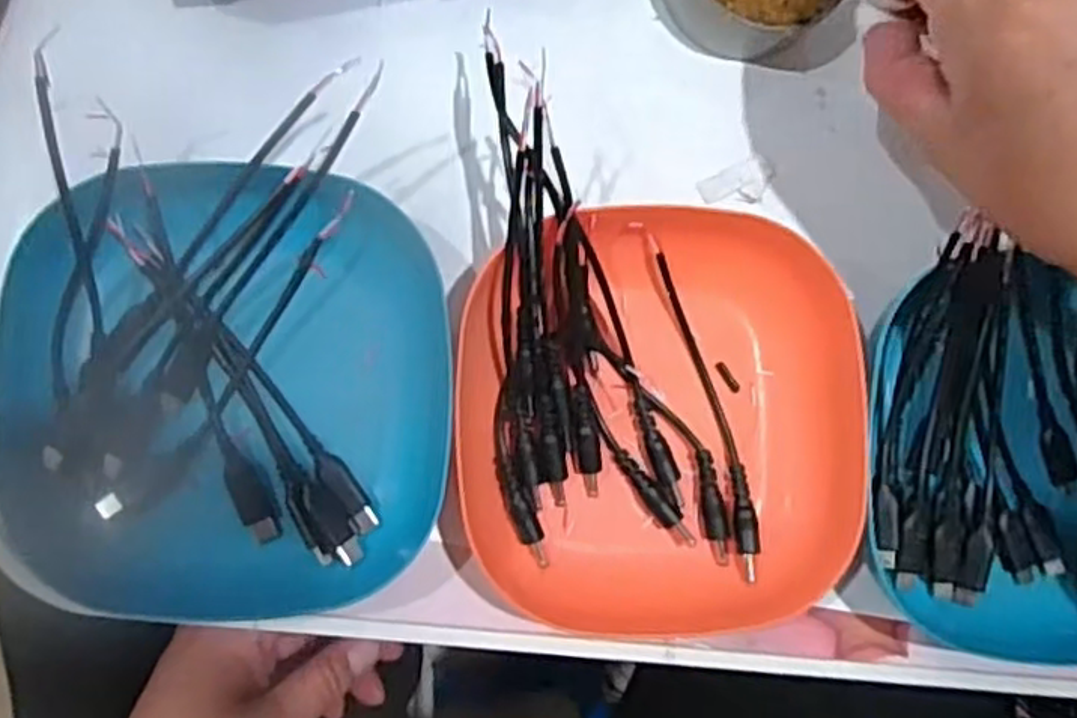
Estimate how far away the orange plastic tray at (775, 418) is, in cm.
32.1
